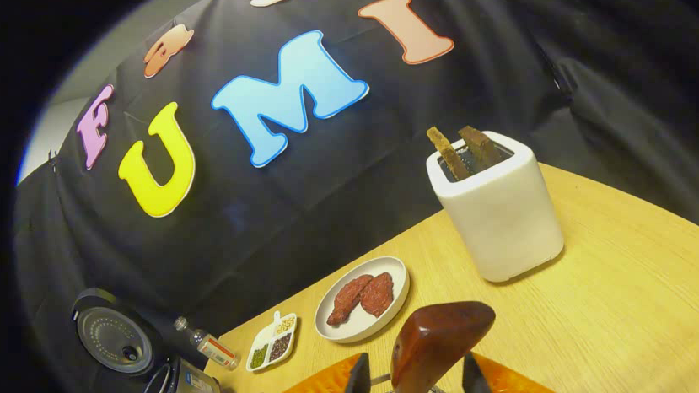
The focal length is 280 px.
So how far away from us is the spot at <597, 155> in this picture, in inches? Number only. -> 20.2
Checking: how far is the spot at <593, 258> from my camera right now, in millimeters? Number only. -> 208
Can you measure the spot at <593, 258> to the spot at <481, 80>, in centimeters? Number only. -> 58.3
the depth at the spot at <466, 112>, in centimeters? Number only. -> 61.6
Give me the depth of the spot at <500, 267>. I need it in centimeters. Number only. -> 26.4
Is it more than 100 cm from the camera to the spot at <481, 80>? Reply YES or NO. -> NO.
